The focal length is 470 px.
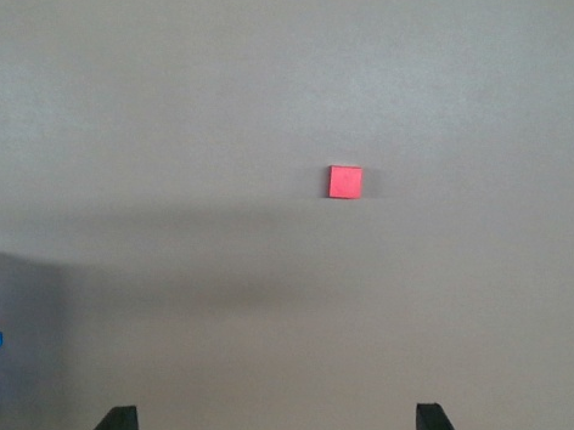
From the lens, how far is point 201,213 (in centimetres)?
59.1

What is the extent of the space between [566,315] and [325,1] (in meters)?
0.49

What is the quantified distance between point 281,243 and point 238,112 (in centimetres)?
16.7

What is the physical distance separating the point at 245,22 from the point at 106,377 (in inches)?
19.17

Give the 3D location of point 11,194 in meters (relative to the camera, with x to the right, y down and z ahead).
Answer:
(-0.342, -0.024, 0.599)

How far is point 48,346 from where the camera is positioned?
0.63 m

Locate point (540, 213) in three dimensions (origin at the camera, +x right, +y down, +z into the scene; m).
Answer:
(0.314, -0.002, 0.567)

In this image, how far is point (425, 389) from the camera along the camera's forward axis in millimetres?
609

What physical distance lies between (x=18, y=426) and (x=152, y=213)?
0.36 metres

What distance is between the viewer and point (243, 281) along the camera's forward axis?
60.0cm

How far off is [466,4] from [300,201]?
0.29m

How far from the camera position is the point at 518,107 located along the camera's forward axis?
550mm

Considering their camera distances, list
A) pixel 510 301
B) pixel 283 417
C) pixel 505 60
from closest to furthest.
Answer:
1. pixel 505 60
2. pixel 510 301
3. pixel 283 417

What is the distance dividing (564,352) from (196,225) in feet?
1.67

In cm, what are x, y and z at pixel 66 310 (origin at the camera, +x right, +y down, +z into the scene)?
(-28.8, 12.5, 61.9)

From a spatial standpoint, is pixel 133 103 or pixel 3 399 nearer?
pixel 133 103

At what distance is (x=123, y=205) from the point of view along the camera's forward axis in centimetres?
59.4

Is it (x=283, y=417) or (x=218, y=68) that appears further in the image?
(x=283, y=417)

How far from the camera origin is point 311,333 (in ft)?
1.99

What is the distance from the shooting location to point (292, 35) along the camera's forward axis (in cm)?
55.4

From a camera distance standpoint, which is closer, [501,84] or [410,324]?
[501,84]

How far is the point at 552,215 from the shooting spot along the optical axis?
1.858 ft

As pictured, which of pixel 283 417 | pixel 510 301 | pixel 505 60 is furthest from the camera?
pixel 283 417
